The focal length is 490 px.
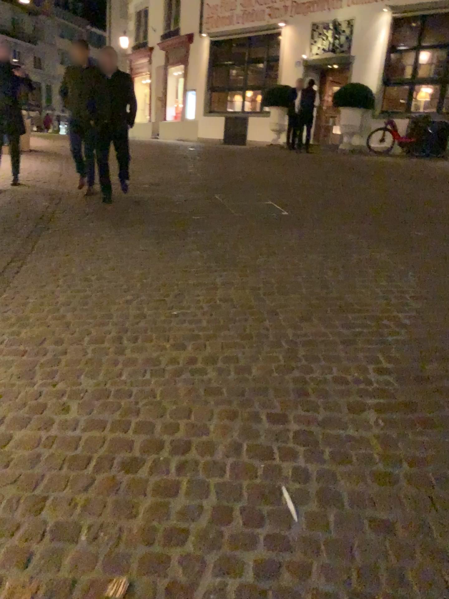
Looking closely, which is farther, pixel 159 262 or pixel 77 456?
pixel 159 262

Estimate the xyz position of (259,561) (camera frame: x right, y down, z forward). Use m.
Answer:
(0.11, 0.82, 1.51)

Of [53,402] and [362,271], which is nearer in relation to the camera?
[53,402]

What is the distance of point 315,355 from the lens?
2.73 metres

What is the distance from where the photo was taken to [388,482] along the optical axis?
1.85 m

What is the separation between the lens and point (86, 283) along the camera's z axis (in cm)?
363

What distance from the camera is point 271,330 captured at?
300cm

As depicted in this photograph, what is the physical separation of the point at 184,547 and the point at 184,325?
160 centimetres

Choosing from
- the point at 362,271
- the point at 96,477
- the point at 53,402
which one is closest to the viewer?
the point at 96,477

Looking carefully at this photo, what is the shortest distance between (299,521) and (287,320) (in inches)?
62.7

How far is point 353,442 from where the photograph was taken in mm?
2062

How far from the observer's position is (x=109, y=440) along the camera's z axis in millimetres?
2027

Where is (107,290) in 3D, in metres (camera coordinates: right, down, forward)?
(-0.83, -0.02, 3.52)

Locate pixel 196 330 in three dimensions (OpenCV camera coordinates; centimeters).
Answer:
(-16, 22, 297)

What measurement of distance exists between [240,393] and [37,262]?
242 cm

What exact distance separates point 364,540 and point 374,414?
73 cm

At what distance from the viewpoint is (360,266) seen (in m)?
4.12

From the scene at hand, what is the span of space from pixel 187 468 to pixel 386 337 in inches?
62.9

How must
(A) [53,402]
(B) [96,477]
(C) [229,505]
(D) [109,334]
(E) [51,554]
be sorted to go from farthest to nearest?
1. (D) [109,334]
2. (A) [53,402]
3. (B) [96,477]
4. (C) [229,505]
5. (E) [51,554]

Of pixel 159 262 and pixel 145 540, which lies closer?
pixel 145 540

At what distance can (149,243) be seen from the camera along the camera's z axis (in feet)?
14.9

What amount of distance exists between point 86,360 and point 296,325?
1277 mm

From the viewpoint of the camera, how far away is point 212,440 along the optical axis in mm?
2043
